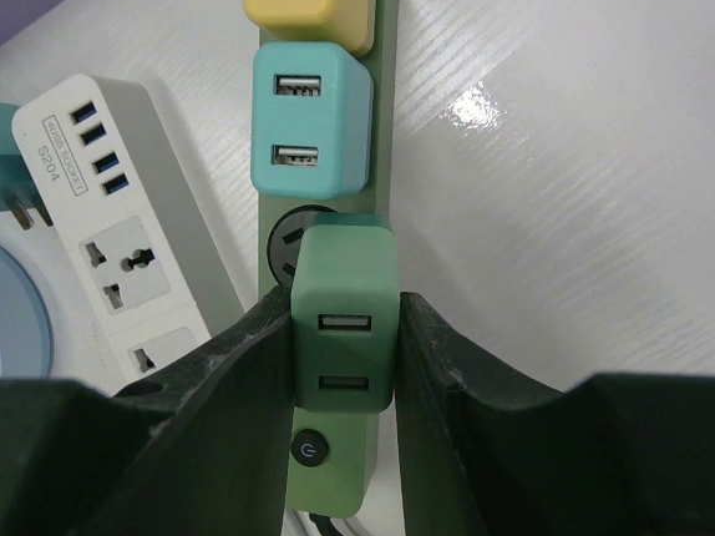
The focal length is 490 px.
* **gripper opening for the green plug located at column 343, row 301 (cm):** 2.5
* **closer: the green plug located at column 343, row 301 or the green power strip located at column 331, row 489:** green plug
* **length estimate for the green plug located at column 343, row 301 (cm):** 5.1
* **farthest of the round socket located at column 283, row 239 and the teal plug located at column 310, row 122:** round socket
